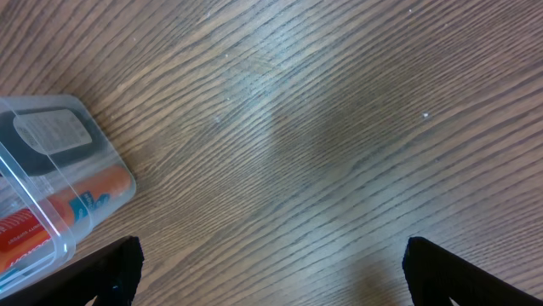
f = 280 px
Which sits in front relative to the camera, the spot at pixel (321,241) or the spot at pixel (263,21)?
spot at pixel (263,21)
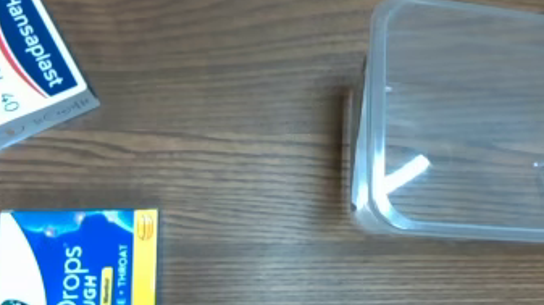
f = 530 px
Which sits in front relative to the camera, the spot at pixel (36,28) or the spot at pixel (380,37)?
spot at pixel (380,37)
